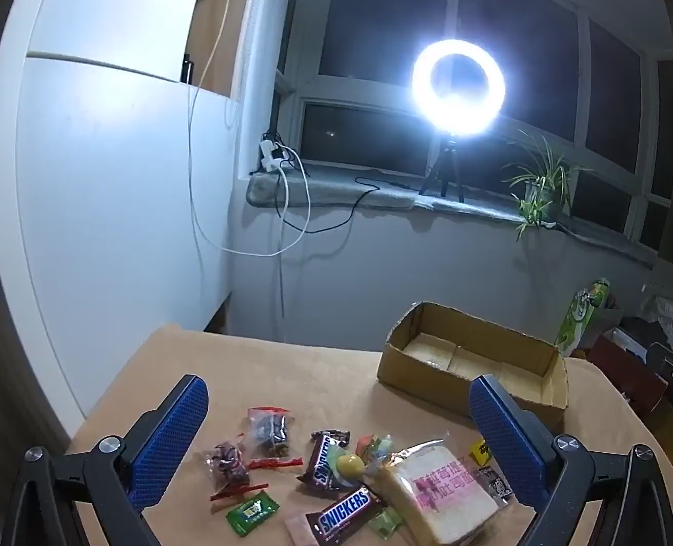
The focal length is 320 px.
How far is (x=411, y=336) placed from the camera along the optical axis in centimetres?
51.2

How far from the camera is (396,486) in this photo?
0.23 meters

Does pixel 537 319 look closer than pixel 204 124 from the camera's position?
No

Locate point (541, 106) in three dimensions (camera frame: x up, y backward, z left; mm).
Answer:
(948, -1308, -1142)

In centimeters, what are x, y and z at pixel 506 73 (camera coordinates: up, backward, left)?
(108.2, -125.8, -89.8)

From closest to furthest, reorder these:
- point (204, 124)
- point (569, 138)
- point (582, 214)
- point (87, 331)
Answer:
point (87, 331)
point (204, 124)
point (569, 138)
point (582, 214)

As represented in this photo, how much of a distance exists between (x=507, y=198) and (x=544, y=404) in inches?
57.97

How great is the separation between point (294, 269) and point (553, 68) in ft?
6.02

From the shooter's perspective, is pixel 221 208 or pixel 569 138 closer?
pixel 221 208

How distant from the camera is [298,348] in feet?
1.50

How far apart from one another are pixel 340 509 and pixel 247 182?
2.435 feet

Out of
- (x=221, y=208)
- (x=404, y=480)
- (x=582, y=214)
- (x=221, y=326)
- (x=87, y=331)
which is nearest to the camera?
(x=404, y=480)

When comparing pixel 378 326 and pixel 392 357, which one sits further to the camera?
pixel 378 326

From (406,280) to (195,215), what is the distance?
56.7 cm

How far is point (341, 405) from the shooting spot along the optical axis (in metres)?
0.36

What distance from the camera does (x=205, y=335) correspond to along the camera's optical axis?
17.76 inches

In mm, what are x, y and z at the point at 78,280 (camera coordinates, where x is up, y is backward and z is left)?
(-5, -261, 284)

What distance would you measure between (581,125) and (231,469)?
216.5 centimetres

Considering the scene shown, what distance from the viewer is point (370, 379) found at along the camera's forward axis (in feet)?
1.35

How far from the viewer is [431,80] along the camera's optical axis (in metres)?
0.72

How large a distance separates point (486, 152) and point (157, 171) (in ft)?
5.07

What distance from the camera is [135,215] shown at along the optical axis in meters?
0.37

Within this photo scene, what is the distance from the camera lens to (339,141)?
1.47 m
